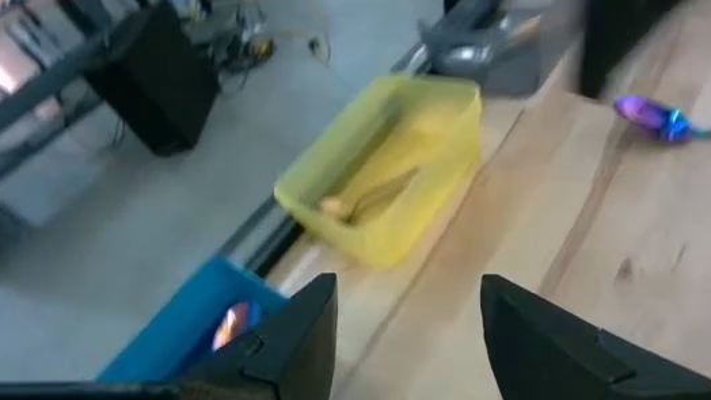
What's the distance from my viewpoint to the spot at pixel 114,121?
2.93m
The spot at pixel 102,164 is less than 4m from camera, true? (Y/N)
Y
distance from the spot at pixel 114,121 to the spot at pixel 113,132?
0.14m
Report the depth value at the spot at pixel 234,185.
2.02m
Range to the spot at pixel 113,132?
2.83m
